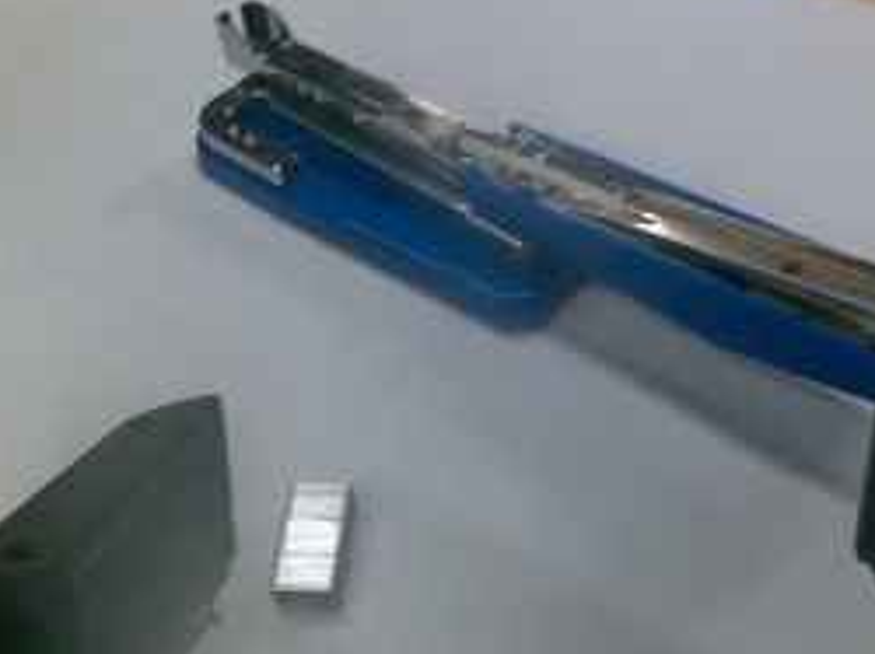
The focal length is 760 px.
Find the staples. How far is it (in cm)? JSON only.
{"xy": [316, 540], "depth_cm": 15.4}
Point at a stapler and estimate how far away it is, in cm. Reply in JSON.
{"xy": [561, 225], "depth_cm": 17.4}
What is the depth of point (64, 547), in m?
0.062
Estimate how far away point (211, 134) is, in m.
0.227
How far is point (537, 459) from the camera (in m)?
0.169
